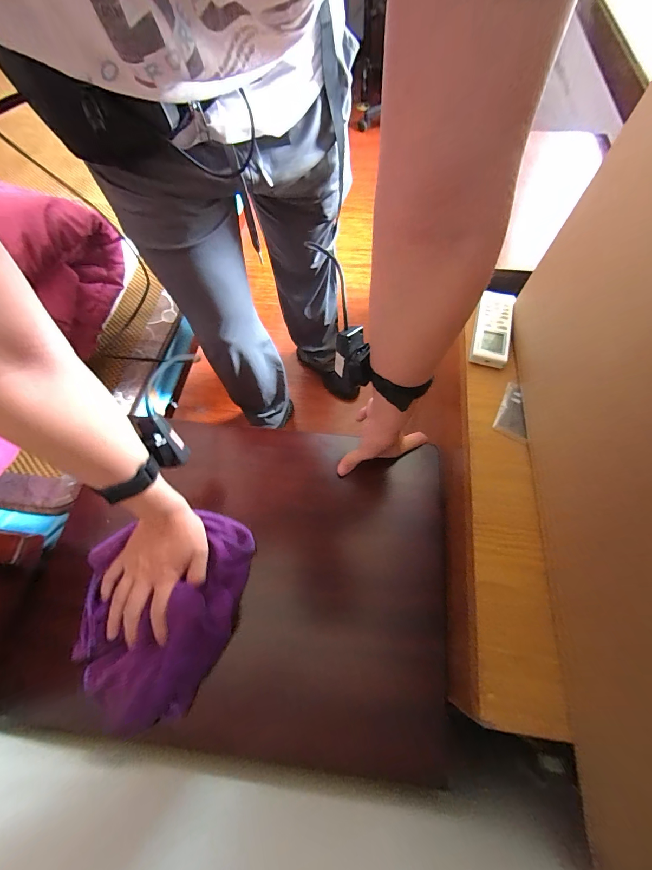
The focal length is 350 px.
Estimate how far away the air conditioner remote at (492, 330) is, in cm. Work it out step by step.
Edge pixels: (500, 293), (488, 367)
Actual span ≈ 10.4 cm
Span in the image = sqrt((500 - 488)^2 + (367 - 293)^2) = 75 px
Distance from the camera = focal length * actual span / span in the image = 350 * 10.4 / 75 = 48.5 cm
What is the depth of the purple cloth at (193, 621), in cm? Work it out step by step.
Edge pixels: (131, 525), (131, 732)
Actual span ≈ 25.2 cm
Span in the image = 732 - 525 = 207 px
Distance from the camera = focal length * actual span / span in the image = 350 * 25.2 / 207 = 42.6 cm
